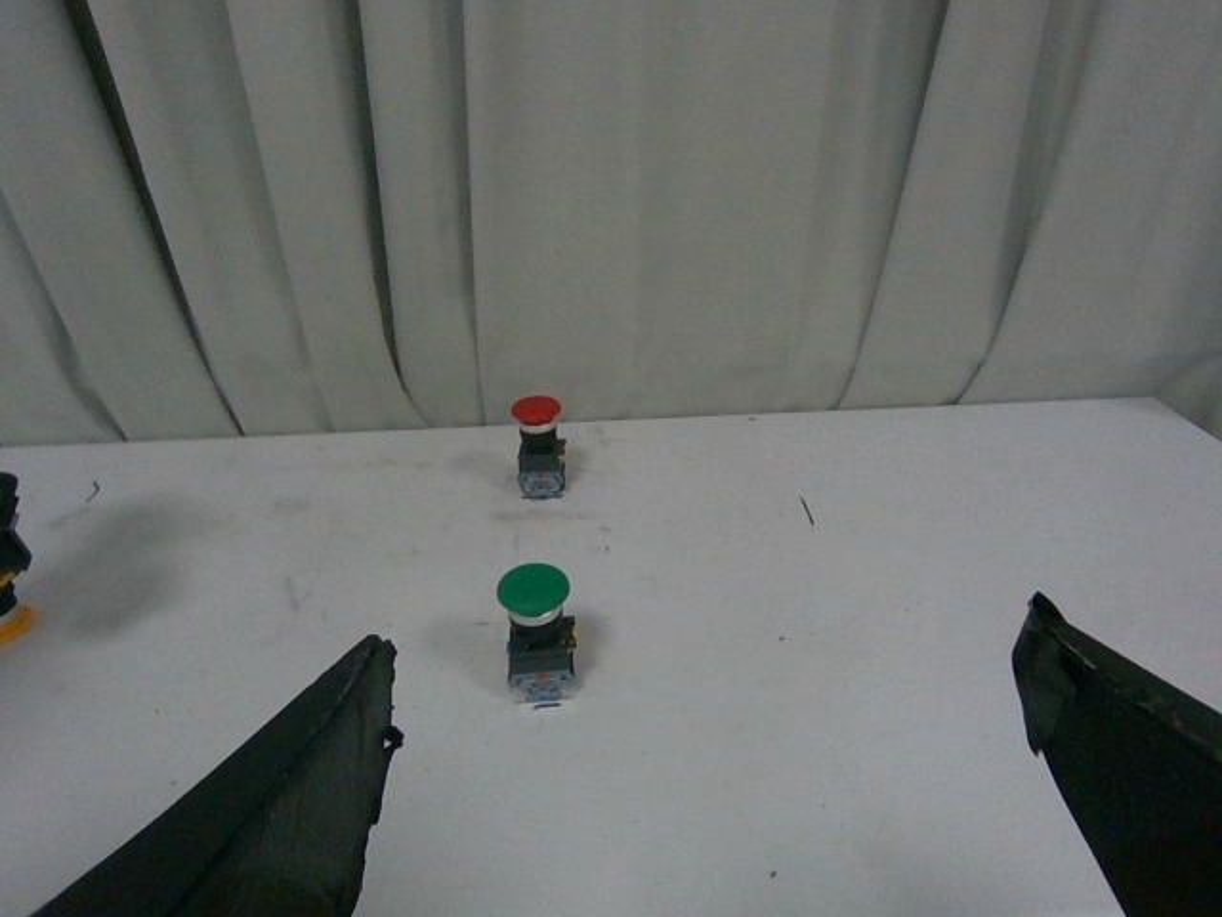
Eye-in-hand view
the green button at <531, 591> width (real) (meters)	0.037
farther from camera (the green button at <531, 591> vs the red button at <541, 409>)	red button
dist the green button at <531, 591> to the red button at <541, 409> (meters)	0.216
